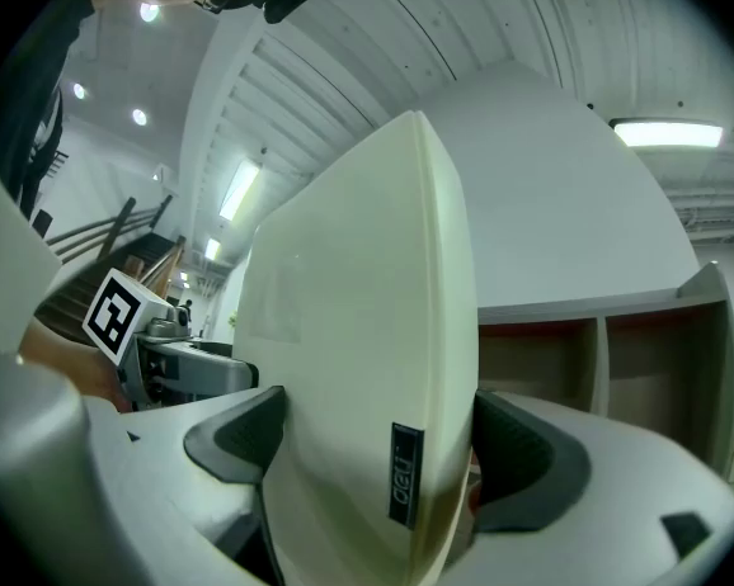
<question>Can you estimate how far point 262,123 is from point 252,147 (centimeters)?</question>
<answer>Point 252,147 and point 262,123 sit about 31.9cm from each other.</answer>
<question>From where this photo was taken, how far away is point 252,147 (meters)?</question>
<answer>The depth of point 252,147 is 1.512m.</answer>
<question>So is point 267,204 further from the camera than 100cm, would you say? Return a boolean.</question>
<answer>True</answer>
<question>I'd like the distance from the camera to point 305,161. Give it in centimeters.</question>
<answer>The distance between the lens and point 305,161 is 167.9cm.</answer>
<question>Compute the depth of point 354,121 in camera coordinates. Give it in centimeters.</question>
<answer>Point 354,121 sits 126.7cm from the camera.</answer>
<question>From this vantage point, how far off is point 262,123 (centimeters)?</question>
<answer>Point 262,123 is at a depth of 128.4cm.</answer>
